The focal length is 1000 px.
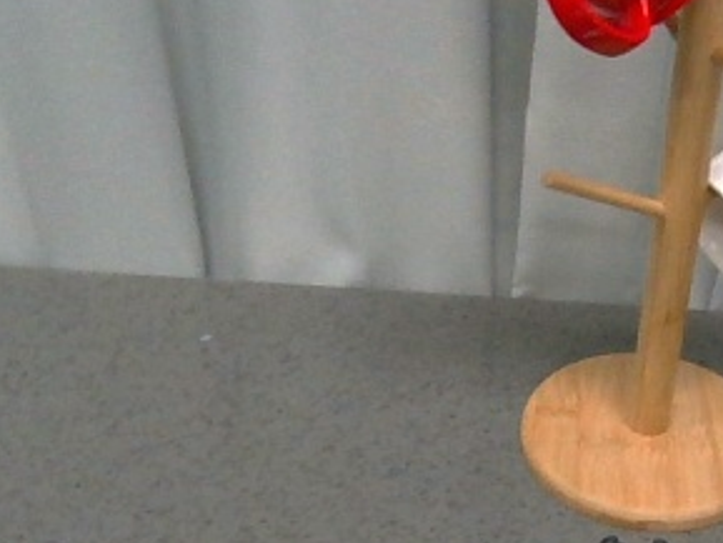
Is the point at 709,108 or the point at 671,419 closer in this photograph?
the point at 709,108

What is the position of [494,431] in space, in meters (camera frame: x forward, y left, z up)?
(0.519, -0.070, -0.084)

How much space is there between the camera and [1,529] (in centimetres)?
47.7

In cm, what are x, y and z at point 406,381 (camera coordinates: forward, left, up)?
(56.1, -2.6, -6.2)

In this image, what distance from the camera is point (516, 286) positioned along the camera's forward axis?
625 mm

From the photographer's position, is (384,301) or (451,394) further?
(384,301)

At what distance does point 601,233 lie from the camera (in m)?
0.596

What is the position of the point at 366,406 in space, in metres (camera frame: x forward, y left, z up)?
(0.542, -0.003, -0.073)

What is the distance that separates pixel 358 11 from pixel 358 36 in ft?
0.044

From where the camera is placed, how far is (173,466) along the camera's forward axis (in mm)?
508

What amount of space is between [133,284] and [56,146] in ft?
0.303

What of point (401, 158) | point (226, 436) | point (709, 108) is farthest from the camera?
point (401, 158)

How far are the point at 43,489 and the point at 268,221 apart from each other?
224 millimetres

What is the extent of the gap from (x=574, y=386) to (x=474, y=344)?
0.080m

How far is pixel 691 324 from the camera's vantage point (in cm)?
60.0

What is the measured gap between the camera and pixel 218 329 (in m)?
0.615

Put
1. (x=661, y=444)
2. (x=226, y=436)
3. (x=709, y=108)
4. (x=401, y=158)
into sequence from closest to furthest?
1. (x=709, y=108)
2. (x=661, y=444)
3. (x=226, y=436)
4. (x=401, y=158)

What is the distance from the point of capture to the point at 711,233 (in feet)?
1.554

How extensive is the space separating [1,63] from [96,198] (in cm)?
9.0

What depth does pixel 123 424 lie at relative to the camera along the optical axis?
54.1cm

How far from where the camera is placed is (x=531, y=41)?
564mm

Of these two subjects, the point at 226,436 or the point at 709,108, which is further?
the point at 226,436

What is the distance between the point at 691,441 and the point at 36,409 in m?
0.344
